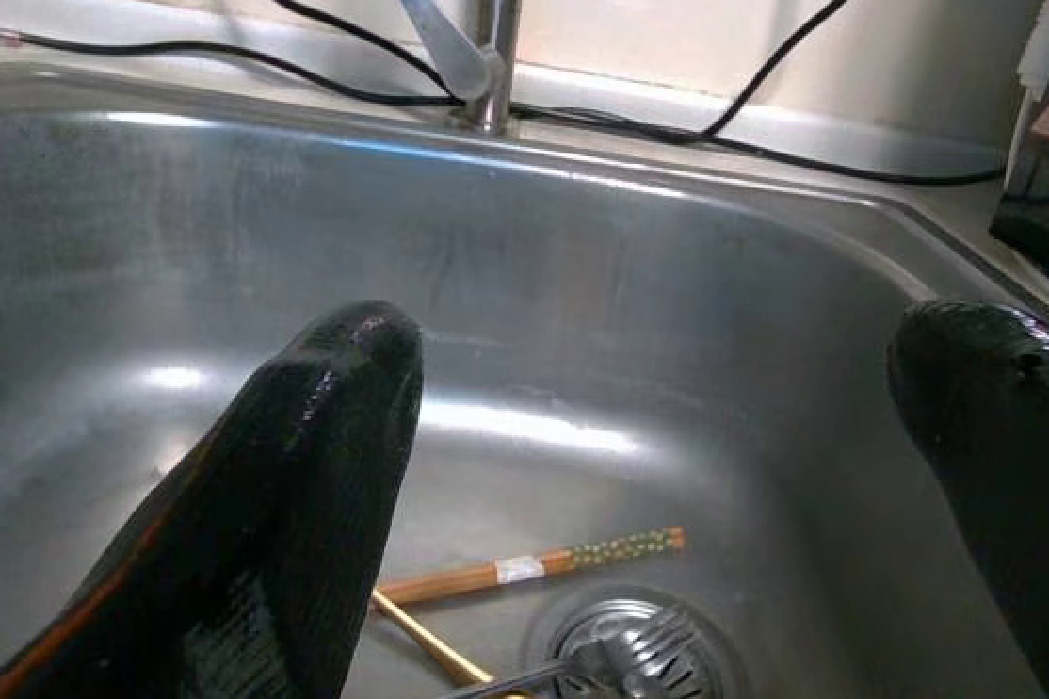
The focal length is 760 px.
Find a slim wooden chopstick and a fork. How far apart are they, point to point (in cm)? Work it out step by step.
Slim wooden chopstick: at (492, 575), depth ≈ 36.6 cm
Fork: at (646, 647), depth ≈ 35.3 cm
Difference across the image ≈ 7.9 cm
Depth difference = 36.6 - 35.3 = 1.3 cm
Straight-line distance = sqrt(difference across the image^2 + depth difference^2) = sqrt(7.9^2 + 1.3^2) = 8.0 cm
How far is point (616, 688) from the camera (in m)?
0.33
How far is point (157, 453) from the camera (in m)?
0.39
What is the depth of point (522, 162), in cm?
38.8
